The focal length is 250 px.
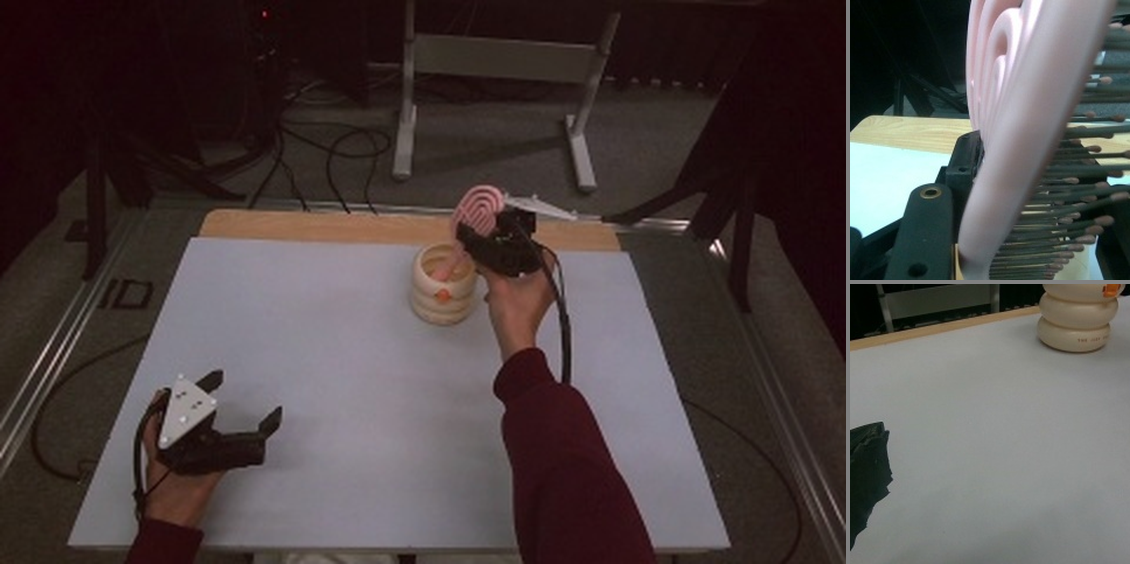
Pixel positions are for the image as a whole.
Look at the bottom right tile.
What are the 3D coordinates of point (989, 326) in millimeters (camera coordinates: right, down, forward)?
(-1, -166, 432)

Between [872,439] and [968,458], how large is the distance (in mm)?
132

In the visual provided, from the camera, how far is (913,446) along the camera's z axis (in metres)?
0.216

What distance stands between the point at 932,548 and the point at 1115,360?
0.314 metres

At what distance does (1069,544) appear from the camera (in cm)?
15.3

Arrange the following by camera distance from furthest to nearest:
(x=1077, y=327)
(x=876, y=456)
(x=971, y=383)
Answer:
(x=1077, y=327)
(x=971, y=383)
(x=876, y=456)

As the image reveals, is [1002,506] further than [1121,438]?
No

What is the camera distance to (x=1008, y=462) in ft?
0.662

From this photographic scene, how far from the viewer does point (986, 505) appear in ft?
0.568

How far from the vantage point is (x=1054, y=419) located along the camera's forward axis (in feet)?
0.792

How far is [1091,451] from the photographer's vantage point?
0.211 meters

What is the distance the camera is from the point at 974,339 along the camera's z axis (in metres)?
0.388

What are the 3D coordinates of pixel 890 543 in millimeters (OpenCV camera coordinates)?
(-61, 73, 153)

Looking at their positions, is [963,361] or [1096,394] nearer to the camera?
[1096,394]

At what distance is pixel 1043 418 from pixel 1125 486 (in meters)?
0.092

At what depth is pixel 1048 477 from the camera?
19.1 cm

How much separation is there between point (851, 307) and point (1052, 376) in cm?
157.5
